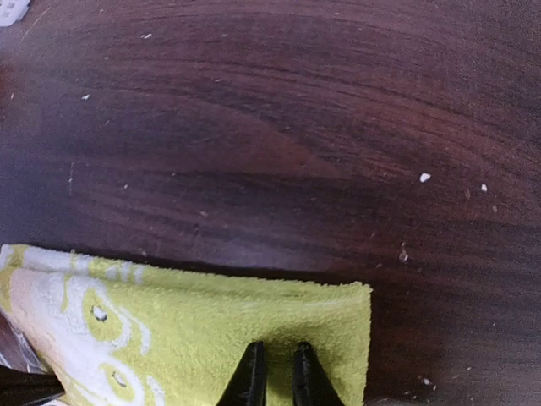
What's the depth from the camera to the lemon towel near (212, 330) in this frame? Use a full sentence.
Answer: From where the picture was taken, the lemon towel near (212, 330) is about 0.091 m away.
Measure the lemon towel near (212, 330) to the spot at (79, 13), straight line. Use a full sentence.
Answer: The direct distance between the lemon towel near (212, 330) and the spot at (79, 13) works out to 0.200 m.
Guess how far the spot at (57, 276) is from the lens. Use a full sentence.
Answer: In this image, the depth of the spot at (57, 276) is roughly 0.115 m.
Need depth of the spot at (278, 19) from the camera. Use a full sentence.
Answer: The picture puts the spot at (278, 19) at a depth of 0.093 m.
